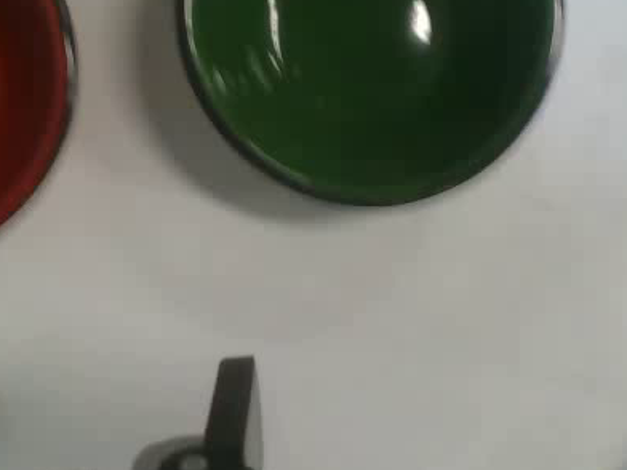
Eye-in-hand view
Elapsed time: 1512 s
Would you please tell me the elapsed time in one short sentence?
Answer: The elapsed time is 1512 seconds.
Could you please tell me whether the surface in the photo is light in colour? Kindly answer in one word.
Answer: Yes
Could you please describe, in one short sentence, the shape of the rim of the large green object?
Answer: Its rim is round, though the top is cut off by the photo's edge.
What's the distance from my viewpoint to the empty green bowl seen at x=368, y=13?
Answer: 42.4 centimeters
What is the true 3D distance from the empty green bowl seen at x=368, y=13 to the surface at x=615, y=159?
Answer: 14.1 centimeters
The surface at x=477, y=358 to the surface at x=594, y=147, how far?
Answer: 11.5 centimeters
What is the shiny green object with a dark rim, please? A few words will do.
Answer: A green bowl
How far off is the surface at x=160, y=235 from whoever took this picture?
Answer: 43.1 centimeters
